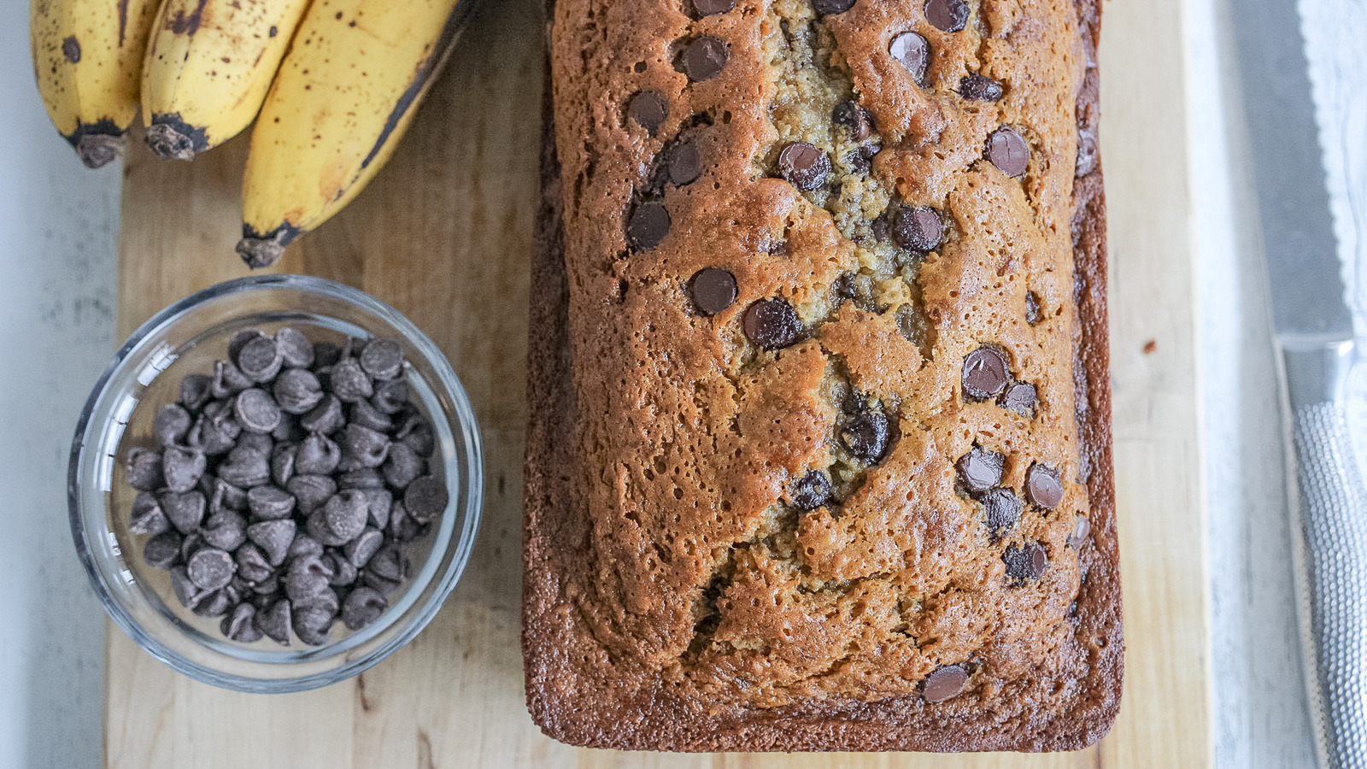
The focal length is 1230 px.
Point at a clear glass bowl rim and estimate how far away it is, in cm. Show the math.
Pixel: (457, 537)
Endpoints: (100, 598), (461, 384)
Span in the image = sqrt((461 - 100)**2 + (598 - 384)**2) = 420 px
Physical span ~ 8.9 cm
Distance = focal length * physical span / span in the image = 1230 * 8.9 / 420 = 26.1 cm
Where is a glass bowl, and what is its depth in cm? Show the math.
Pixel: (133, 427)
Endpoints: (186, 673), (338, 284)
Span in the image = sqrt((338 - 186)**2 + (673 - 284)**2) = 418 px
Physical span ~ 9.0 cm
Distance = focal length * physical span / span in the image = 1230 * 9.0 / 418 = 26.5 cm
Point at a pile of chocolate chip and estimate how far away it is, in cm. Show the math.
Pixel: (289, 486)
Endpoints: (198, 614), (390, 341)
Span in the image = sqrt((390 - 198)**2 + (614 - 341)**2) = 334 px
Physical span ~ 6.9 cm
Distance = focal length * physical span / span in the image = 1230 * 6.9 / 334 = 25.4 cm
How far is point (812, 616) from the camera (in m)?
0.226
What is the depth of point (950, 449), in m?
0.222
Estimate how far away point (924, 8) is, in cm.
22.7
